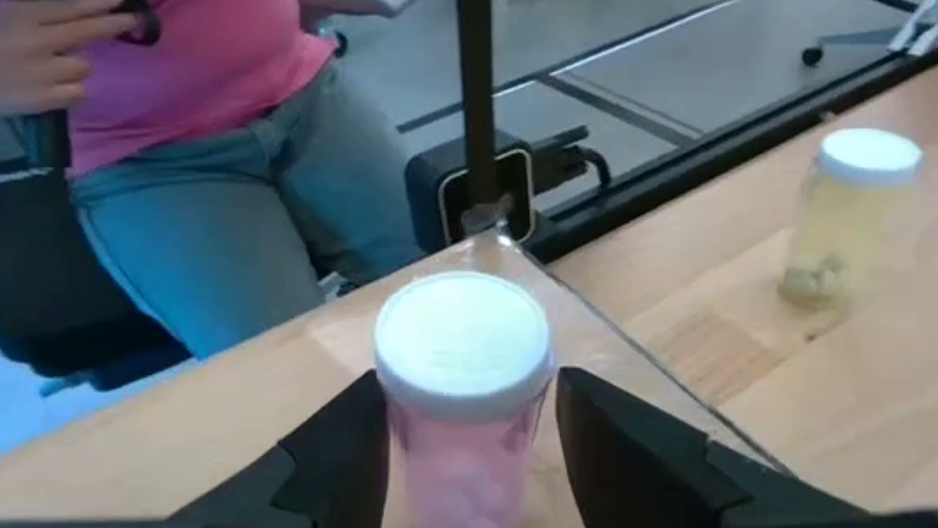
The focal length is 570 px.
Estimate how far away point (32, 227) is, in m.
0.74
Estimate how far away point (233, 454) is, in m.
0.15
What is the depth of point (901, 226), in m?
0.24
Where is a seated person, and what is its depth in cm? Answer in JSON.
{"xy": [205, 143], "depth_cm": 66.7}
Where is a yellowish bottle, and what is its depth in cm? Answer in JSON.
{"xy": [838, 213], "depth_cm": 19.1}
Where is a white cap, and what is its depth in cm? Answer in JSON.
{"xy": [463, 345], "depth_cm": 8.9}
